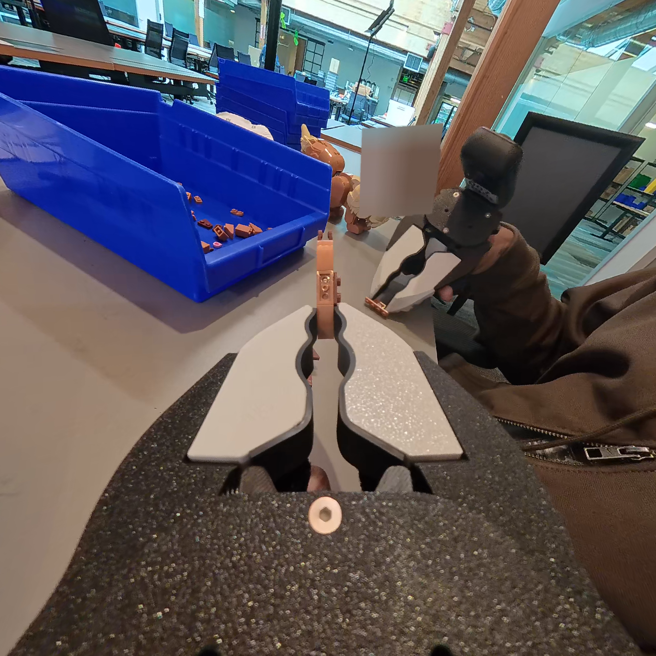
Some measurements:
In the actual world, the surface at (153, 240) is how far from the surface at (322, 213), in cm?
Straight line: 20.1 cm.

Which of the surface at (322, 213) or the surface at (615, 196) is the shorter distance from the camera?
Pretty sure it's the surface at (322, 213).

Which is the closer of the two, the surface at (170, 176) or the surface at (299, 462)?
The surface at (299, 462) is in front.

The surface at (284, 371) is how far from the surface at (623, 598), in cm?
~22.3 cm

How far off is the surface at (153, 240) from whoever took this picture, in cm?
21.3 cm, roughly.

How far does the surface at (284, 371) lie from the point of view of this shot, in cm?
Approximately 8.7 cm.

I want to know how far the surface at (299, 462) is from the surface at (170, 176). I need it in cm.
Just about 49.5 cm.

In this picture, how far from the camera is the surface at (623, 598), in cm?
The depth is 14.6 cm.

